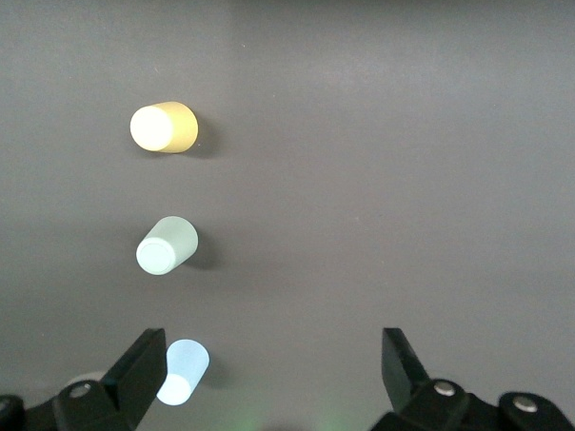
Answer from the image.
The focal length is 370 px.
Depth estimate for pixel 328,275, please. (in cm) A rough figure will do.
That's 60 cm.
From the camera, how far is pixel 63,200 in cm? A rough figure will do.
Pixel 63,200 sits about 59 cm away.
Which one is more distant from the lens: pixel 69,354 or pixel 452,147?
Pixel 69,354 sits farther back.
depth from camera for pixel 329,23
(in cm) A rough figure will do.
The depth is 51 cm.
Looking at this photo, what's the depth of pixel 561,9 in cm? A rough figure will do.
Looks like 50 cm.
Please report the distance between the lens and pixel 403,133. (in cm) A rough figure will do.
It's about 54 cm away.
